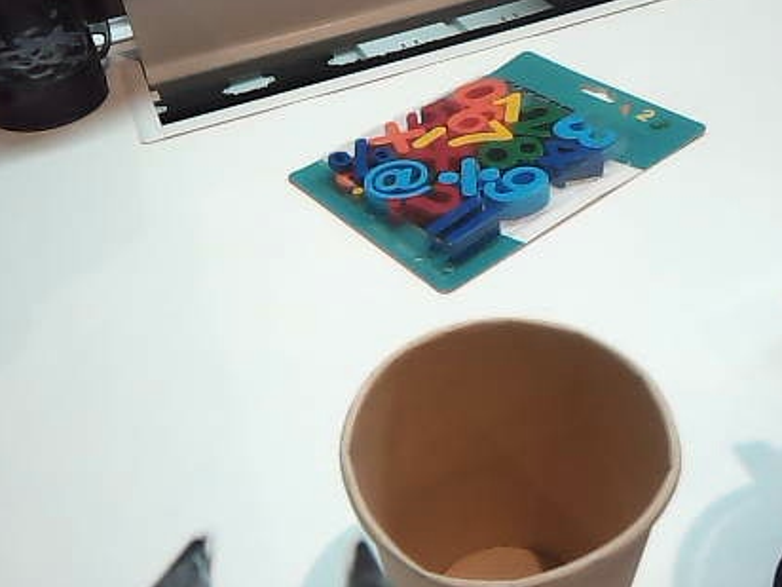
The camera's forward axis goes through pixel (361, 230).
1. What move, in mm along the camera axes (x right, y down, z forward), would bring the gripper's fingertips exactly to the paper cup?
[52, 24, 149]
